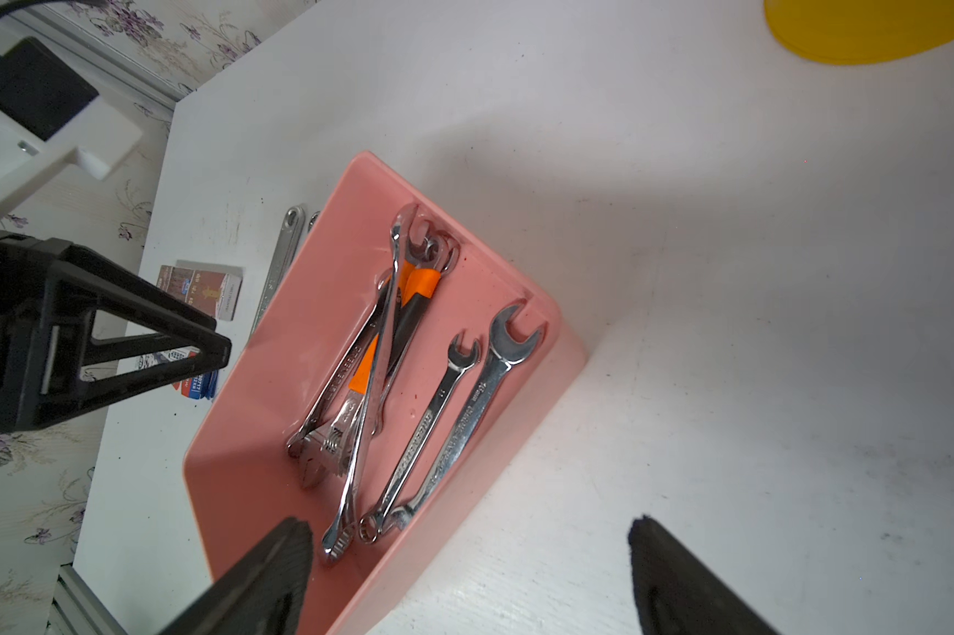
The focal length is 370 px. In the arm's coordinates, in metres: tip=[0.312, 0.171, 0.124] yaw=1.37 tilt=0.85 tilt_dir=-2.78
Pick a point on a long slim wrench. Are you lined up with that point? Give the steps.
Long slim wrench: at (459, 363)
Where the gripper would land if it went straight down: (579, 478)
Error right in the picture ≈ -0.071 m
Error up in the picture ≈ 0.062 m
Picture right, in the arm's axes = (cos(yaw), sin(yaw)) = (cos(1.37), sin(1.37)) = (0.199, 0.980)
Picture up, in the arm's axes = (-sin(yaw), cos(yaw)) = (-0.980, 0.199)
Move = error right × picture right + error up × picture up = -0.071 × (0.199, 0.980) + 0.062 × (-0.980, 0.199) = (-0.075, -0.057) m
Goal = tip + move = (0.312, 0.171) + (-0.075, -0.057) = (0.237, 0.114) m
Length of the move = √((-0.075)² + (-0.057)²) = 0.094 m
Lined up (within 0.02 m)? 0.094 ≥ 0.02, so no
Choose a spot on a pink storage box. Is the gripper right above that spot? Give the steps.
Pink storage box: at (243, 475)
Where the gripper would land if it went straight down: (579, 478)
Error right in the picture ≈ -0.233 m
Error up in the picture ≈ -0.011 m
Picture right, in the arm's axes = (cos(yaw), sin(yaw)) = (cos(1.37), sin(1.37)) = (0.199, 0.980)
Picture up, in the arm's axes = (-sin(yaw), cos(yaw)) = (-0.980, 0.199)
Move = error right × picture right + error up × picture up = -0.233 × (0.199, 0.980) + (-0.011) × (-0.980, 0.199) = (-0.036, -0.231) m
Goal = tip + move = (0.312, 0.171) + (-0.036, -0.231) = (0.276, -0.060) m
Length of the move = √((-0.036)² + (-0.231)²) = 0.234 m
Lined up (within 0.02 m)? 0.234 ≥ 0.02, so no
